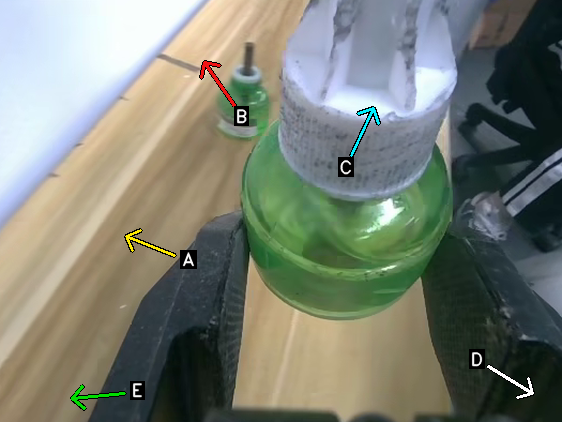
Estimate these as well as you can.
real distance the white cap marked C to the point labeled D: 1.9 inches
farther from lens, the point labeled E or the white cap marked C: The point labeled E
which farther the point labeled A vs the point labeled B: The point labeled B
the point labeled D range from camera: 2.4 inches
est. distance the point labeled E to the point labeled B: 10.9 inches
